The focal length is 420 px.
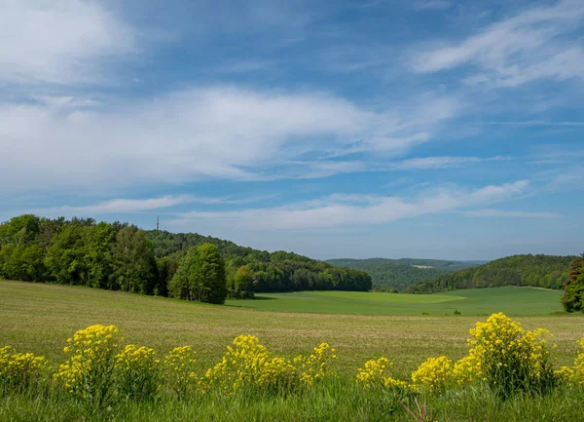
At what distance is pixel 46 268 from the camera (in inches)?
2990

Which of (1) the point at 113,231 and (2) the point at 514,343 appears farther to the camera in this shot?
(1) the point at 113,231

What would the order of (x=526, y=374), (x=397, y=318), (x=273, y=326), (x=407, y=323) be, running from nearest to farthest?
(x=526, y=374) < (x=273, y=326) < (x=407, y=323) < (x=397, y=318)

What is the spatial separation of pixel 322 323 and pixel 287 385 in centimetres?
3689

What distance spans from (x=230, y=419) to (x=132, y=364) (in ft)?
8.51

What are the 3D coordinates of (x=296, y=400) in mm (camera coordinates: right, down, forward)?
(61, 2615, 5844)

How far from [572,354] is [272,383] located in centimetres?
2062

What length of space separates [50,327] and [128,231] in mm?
49567

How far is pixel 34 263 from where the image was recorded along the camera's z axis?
75.1 meters

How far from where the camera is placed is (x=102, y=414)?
17.3 ft

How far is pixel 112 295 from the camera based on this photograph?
61188 mm

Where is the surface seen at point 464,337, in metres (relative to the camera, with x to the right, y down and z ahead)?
(12.32, 9.02, 30.09)

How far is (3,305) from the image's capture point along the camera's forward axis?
3922cm

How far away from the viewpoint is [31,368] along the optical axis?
720 cm

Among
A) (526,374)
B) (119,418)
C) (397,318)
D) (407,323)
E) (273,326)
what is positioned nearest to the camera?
(119,418)

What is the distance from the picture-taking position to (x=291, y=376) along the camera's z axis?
7.18 metres

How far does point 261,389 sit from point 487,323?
12.3 ft

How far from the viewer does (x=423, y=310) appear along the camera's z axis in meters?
79.2

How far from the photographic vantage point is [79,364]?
627 centimetres

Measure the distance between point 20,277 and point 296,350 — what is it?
244 feet

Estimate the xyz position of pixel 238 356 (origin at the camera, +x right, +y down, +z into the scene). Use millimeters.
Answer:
(-884, 2415, 7027)

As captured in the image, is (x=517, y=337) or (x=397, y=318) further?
(x=397, y=318)
